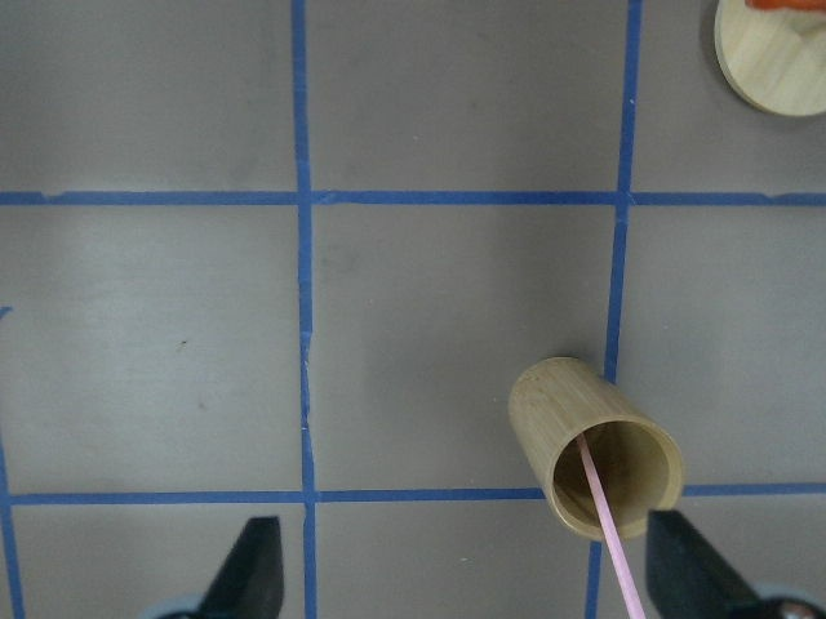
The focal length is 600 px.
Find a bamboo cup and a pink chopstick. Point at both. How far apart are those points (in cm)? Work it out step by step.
Bamboo cup: at (560, 400), depth ≈ 38.8 cm
Pink chopstick: at (612, 538), depth ≈ 35.3 cm
Difference across the image ≈ 7.9 cm
Depth difference = 38.8 − 35.3 = 3.5 cm
Straight-line distance = √(difference across the image² + depth difference²) = √(7.9² + 3.5²) = 8.6 cm
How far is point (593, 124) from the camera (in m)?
0.438
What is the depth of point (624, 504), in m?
0.385
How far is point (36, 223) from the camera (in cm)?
44.0
